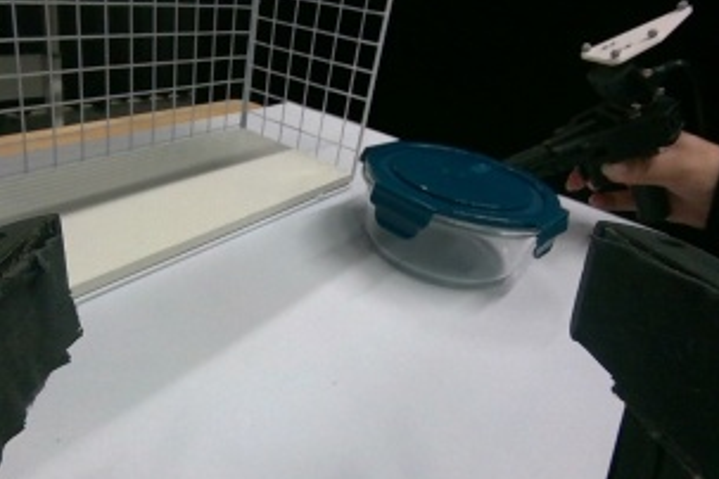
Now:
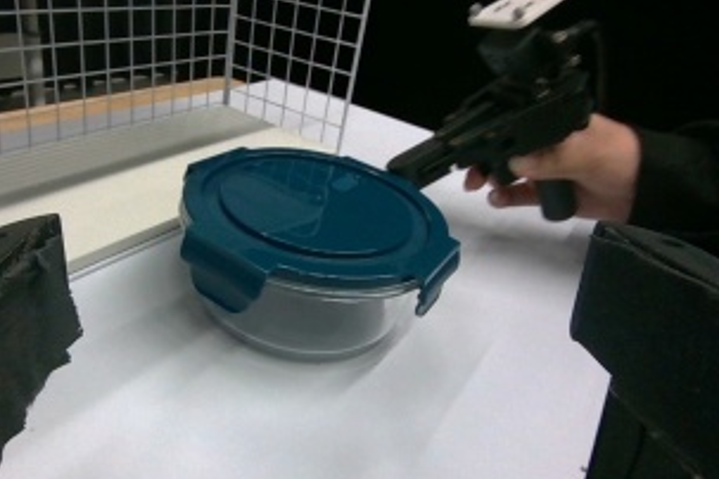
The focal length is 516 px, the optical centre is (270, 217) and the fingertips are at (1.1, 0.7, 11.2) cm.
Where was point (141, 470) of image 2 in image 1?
[159, 477]
